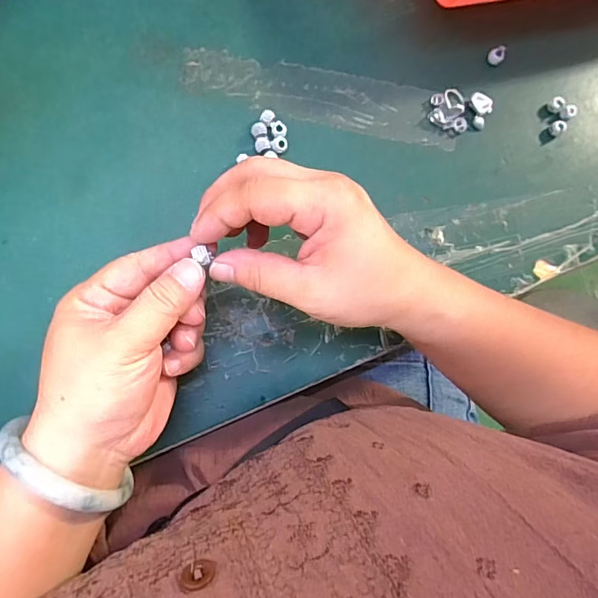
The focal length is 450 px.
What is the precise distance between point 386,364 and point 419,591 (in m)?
0.281

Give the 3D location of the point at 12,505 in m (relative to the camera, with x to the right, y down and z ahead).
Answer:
(-0.125, 0.090, 0.196)

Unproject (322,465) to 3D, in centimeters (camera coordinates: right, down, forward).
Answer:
(1.1, 7.8, 21.0)

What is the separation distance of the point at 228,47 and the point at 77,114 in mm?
113

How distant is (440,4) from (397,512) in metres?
0.343

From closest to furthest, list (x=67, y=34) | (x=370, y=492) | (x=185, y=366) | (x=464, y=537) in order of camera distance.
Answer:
(x=464, y=537)
(x=370, y=492)
(x=185, y=366)
(x=67, y=34)

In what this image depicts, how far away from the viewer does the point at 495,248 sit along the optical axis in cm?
32.2

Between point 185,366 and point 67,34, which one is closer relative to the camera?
point 185,366

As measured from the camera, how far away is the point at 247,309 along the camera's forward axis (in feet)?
0.970

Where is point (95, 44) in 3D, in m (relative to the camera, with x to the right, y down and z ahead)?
(-0.138, -0.173, 0.305)

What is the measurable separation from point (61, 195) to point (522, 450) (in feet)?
0.995

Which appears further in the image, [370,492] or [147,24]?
[147,24]

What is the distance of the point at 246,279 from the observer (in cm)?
22.1

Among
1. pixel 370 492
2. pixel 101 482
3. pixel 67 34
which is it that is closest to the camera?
pixel 370 492

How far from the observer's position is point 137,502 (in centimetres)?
27.6

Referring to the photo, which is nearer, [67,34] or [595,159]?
[67,34]

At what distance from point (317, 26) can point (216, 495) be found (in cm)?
31.7

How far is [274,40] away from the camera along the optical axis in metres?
0.320

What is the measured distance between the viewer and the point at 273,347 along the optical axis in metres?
0.294

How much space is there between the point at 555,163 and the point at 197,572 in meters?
0.345

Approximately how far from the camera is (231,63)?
0.315m

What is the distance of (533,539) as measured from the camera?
0.526 ft

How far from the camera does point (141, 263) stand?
22.4 cm
